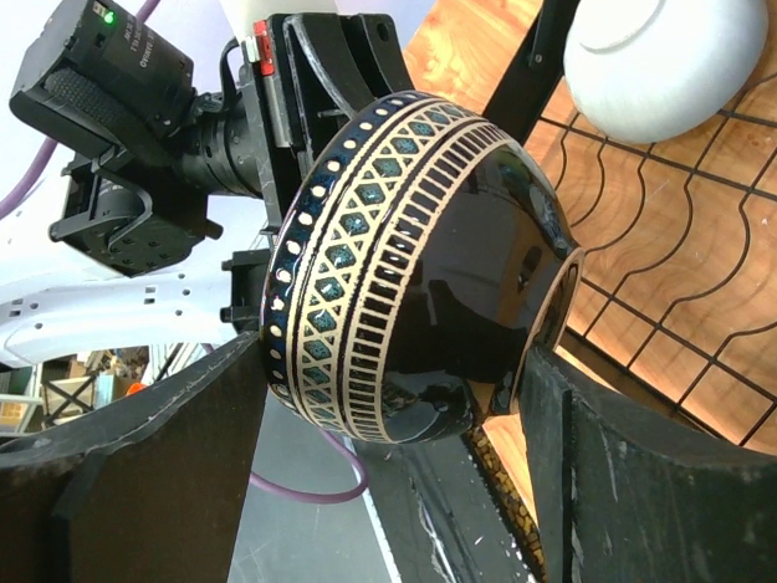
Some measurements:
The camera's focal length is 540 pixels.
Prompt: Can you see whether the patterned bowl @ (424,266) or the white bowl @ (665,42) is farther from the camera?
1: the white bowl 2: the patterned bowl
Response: 1

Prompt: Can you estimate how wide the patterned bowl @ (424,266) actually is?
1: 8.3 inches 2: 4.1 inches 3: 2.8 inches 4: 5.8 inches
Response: 3

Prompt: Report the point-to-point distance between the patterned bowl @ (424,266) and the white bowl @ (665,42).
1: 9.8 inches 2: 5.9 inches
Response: 1

